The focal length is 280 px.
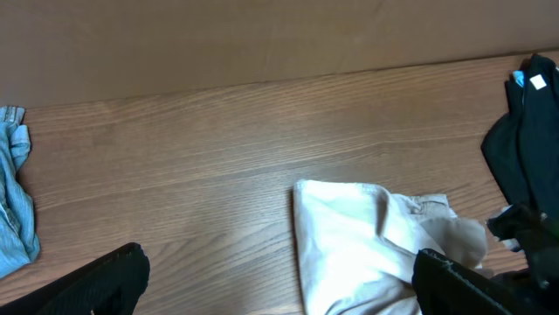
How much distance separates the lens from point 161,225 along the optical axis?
43.5 cm

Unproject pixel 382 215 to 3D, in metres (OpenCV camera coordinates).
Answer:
(0.158, 0.089, 0.441)

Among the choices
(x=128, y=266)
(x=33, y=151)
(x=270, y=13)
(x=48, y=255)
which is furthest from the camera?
(x=33, y=151)

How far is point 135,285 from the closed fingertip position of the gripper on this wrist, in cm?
4.6

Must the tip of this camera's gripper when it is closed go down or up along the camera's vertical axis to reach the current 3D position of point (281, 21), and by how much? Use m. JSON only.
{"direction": "up", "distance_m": 0.213}

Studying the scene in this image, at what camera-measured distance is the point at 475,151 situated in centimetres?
54.8

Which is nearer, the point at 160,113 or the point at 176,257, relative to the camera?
the point at 176,257

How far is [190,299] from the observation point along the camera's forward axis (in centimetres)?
40.9

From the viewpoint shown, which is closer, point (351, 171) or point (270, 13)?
point (270, 13)

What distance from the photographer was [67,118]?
1.531 feet

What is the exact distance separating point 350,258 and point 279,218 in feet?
0.41

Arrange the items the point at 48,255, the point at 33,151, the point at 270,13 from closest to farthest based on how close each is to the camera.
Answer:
1. the point at 270,13
2. the point at 48,255
3. the point at 33,151

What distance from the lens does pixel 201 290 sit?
1.360 ft

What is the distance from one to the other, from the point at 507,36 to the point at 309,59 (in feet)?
1.33

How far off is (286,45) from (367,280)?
14.79 inches

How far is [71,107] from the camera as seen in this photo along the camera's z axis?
0.47 metres

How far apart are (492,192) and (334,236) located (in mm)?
332

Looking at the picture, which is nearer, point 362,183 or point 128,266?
point 128,266

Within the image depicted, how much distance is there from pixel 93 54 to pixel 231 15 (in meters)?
0.19

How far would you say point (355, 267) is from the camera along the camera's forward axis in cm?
43.0

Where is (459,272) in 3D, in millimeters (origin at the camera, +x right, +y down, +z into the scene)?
(47, 30, 74)

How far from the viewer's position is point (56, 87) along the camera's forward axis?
0.41 meters

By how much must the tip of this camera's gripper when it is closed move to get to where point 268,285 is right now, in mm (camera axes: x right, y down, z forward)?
(-17, 159, 333)

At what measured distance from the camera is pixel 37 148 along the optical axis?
0.45 metres

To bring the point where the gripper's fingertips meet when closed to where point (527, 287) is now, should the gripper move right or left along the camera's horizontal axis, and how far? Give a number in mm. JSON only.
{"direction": "right", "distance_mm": 226}

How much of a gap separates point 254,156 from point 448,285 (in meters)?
0.42

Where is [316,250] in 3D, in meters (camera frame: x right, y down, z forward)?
(0.055, 0.140, 0.430)
